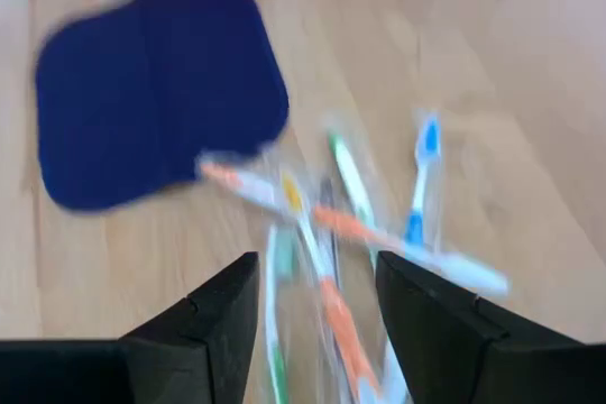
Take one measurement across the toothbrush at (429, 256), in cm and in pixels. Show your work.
Physical size ≈ 11.8 cm
Edge pixels: (314, 208), (509, 290)
Size in pixels = √((509 - 314)² + (290 - 208)²) = 212 px
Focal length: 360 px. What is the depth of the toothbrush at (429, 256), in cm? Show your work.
Distance from the camera = focal length × physical size / size in pixels = 360 × 11.8 / 212 = 20.0 cm
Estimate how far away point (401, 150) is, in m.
0.236
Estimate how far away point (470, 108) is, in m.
0.241
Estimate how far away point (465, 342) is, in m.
0.063
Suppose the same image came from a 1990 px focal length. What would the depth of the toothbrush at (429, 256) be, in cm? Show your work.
Distance from the camera = focal length × physical size / size in pixels = 1990 × 11.8 / 212 = 110.8 cm
